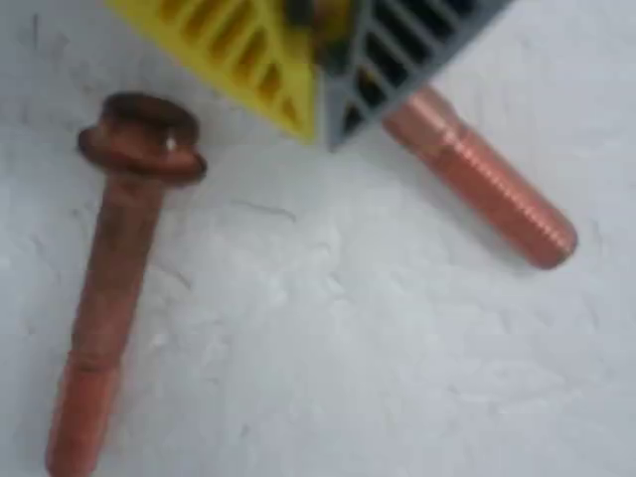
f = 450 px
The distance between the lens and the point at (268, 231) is 0.125 m.
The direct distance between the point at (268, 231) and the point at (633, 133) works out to 0.101 m.
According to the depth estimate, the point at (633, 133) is 0.121 m from the camera.
